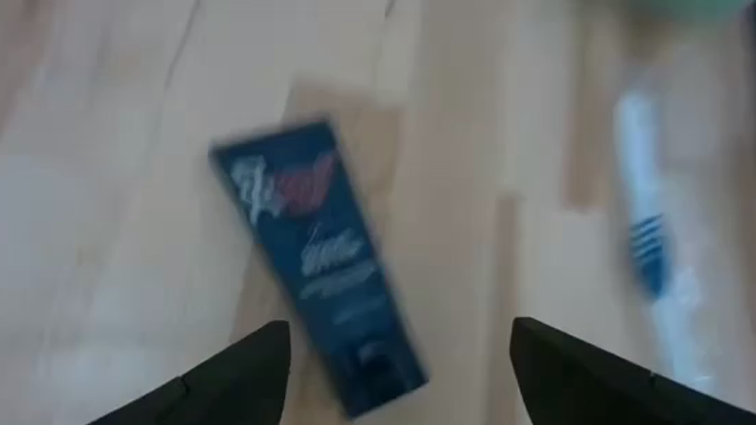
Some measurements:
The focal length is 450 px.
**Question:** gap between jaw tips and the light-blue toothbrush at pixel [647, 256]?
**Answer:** approx 150 mm

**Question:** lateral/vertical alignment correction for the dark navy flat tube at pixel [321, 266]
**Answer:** Translate 24 mm left and 2 mm up.

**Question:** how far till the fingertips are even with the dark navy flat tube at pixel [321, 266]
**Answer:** Estimated 40 mm.

